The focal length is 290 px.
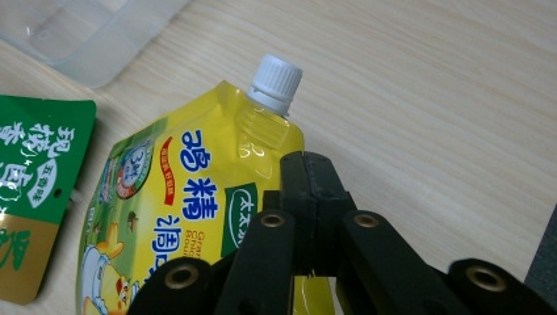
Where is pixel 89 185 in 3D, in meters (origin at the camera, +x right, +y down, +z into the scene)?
(-0.156, 0.023, 0.237)

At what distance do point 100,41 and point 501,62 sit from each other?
1.108 feet

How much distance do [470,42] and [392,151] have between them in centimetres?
13.2

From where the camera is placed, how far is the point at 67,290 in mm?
210

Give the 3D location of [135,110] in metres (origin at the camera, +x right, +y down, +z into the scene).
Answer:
(-0.128, -0.043, 0.258)

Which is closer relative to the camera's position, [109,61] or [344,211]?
[344,211]

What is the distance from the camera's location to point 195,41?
0.280 m

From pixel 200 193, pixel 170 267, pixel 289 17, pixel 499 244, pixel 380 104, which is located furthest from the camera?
pixel 289 17

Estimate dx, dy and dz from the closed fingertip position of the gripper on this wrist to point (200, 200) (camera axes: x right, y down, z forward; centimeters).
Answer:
(-4.0, 0.9, 0.4)

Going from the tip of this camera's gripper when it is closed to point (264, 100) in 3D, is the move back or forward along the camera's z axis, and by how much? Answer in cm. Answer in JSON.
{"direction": "forward", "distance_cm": 2.1}

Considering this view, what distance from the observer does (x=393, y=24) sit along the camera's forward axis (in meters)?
0.268

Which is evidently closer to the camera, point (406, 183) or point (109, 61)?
point (406, 183)

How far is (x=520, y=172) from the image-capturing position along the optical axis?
21.2cm

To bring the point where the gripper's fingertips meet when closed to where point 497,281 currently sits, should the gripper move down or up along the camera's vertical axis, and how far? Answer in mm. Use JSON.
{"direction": "down", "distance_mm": 16}

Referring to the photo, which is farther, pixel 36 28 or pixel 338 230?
pixel 36 28

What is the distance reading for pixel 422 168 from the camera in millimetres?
219

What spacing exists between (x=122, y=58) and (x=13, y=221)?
0.528 ft

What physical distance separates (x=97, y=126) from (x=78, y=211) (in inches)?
3.02

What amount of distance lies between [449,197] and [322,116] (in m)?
0.115

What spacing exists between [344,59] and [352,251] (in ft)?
0.740

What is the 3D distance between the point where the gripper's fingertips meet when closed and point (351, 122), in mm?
141

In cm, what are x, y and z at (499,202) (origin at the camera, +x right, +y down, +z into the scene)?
(16.2, 3.3, 20.6)

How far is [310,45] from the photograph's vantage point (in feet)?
0.875

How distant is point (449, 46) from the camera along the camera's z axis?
0.254 meters

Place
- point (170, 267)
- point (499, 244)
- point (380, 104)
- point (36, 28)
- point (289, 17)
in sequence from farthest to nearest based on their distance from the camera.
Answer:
point (36, 28) > point (289, 17) > point (380, 104) > point (499, 244) > point (170, 267)

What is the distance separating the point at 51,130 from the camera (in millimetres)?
248

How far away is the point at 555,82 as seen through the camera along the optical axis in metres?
0.235
